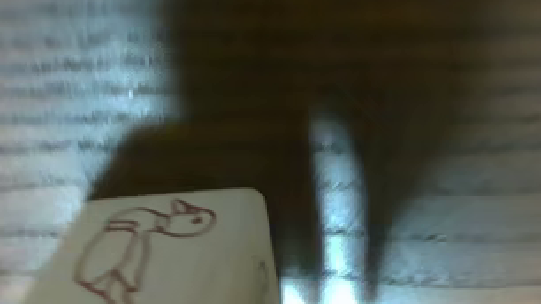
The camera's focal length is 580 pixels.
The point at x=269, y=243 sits 94mm from the camera.
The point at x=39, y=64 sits 85mm from the camera.
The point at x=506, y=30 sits 77mm from the camera.
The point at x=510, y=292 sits 99mm from the camera.
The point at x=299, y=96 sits 84mm from the camera.
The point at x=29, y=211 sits 97mm from the camera.
